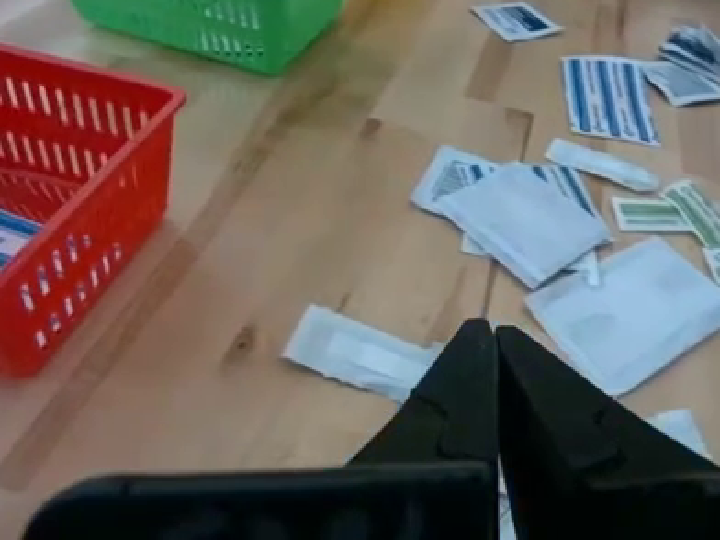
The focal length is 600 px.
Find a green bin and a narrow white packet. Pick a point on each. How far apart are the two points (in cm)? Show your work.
Green bin: pixel (239, 10), depth ≈ 30.8 cm
Narrow white packet: pixel (564, 155), depth ≈ 32.4 cm
Gap across the image ≈ 18.7 cm
Depth gap = 32.4 - 30.8 = 1.6 cm
Distance = √(gap across the image² + depth gap²) = √(18.7² + 1.6²) = 18.8 cm
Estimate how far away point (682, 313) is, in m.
0.255
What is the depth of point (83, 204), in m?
0.180
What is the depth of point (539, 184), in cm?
30.0
